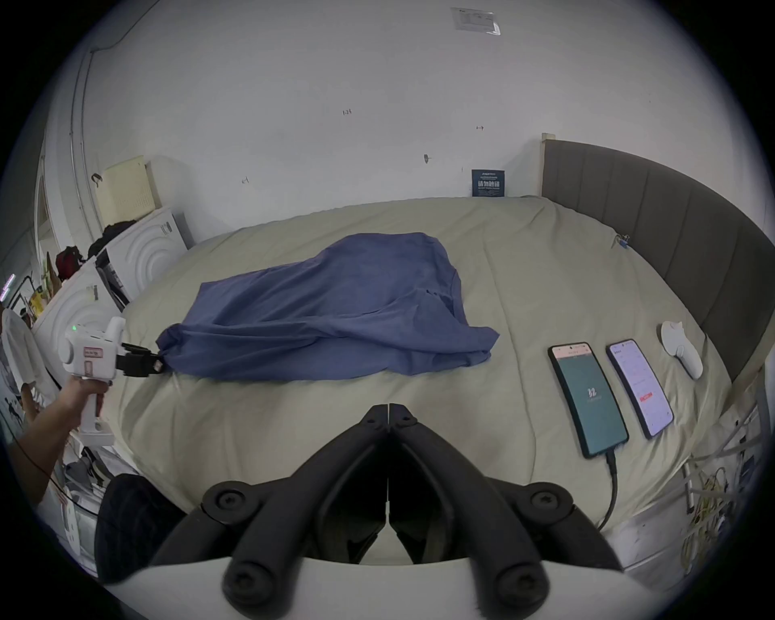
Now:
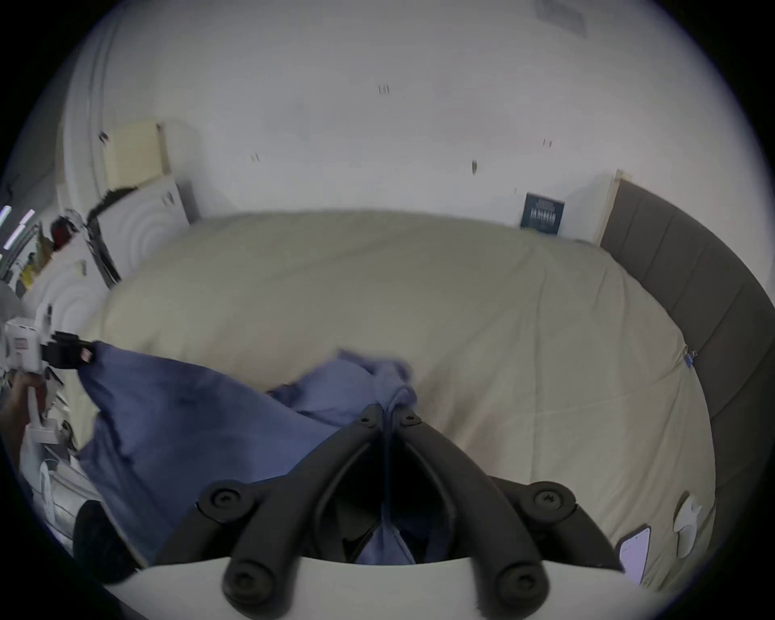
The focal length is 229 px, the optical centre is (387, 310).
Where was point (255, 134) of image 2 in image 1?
[242, 159]
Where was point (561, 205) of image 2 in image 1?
[501, 172]
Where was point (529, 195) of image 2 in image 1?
[474, 171]
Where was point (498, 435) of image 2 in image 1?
[469, 284]
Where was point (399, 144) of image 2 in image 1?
[365, 151]
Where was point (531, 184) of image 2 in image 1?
[474, 162]
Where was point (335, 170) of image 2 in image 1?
[316, 180]
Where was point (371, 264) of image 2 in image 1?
[364, 231]
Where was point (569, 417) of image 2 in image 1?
[516, 274]
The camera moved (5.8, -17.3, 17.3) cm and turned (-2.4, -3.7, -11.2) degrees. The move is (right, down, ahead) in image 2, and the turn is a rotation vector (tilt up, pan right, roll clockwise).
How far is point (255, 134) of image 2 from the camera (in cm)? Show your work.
Match in image 1: (242, 159)
Lens distortion: too large to triangulate
Depth by eye ≈ 73.5 cm
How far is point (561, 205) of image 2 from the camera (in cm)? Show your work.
Match in image 1: (501, 172)
Lens distortion: too large to triangulate
Depth by eye ≈ 67.3 cm
